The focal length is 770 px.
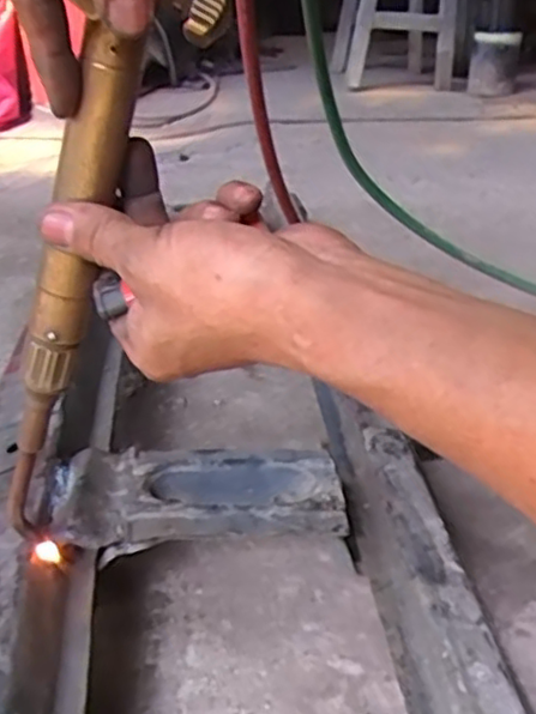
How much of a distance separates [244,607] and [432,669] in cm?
17.4

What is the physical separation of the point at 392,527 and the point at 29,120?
2014 mm

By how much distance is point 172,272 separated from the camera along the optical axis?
27.7 cm

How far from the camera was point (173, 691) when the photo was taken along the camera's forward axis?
496mm

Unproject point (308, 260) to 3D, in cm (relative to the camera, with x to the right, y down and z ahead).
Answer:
(1.4, -3.4, 26.7)

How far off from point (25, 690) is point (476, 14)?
8.681ft

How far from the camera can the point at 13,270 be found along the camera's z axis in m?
1.232

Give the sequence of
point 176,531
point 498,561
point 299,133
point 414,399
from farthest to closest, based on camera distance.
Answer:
point 299,133 → point 498,561 → point 176,531 → point 414,399

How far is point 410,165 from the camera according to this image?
1650 millimetres

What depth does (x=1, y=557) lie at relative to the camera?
0.448 m

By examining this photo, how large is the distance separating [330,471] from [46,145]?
1.797 meters

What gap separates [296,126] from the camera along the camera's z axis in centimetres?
201.5

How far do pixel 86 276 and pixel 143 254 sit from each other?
65 mm

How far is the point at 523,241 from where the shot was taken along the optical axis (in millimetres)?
1225

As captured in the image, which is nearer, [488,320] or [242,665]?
[488,320]

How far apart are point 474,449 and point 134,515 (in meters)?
0.297

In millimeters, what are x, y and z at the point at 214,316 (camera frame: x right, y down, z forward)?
(-19, -14, 272)

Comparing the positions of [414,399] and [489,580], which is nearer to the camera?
[414,399]

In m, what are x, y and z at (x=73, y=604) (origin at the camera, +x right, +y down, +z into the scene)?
(-0.113, 0.144, 0.453)

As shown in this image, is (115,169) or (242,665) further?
(242,665)

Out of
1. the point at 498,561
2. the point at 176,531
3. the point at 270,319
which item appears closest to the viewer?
the point at 270,319

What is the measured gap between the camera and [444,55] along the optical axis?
2492mm

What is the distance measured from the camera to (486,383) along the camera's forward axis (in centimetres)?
22.3
